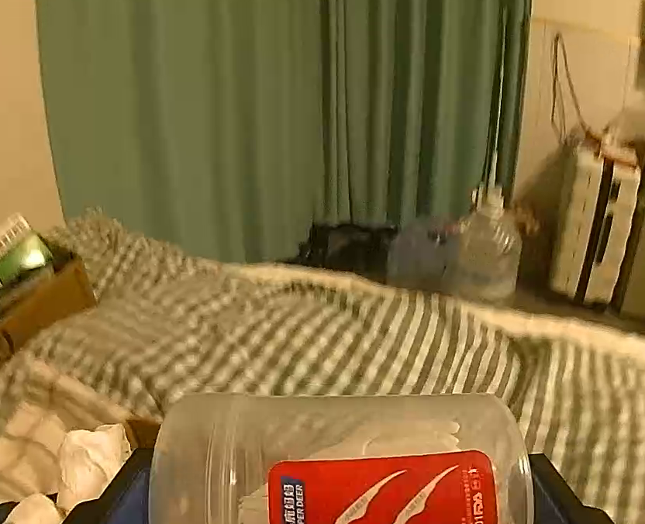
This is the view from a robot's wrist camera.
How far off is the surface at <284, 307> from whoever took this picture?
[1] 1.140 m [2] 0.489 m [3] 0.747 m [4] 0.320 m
2

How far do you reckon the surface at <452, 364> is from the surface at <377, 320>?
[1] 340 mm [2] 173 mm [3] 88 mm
3

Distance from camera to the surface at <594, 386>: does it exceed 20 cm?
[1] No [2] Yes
2

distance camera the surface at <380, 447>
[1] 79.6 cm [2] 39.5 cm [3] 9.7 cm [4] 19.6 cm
3

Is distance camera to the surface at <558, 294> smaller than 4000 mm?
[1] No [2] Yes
2

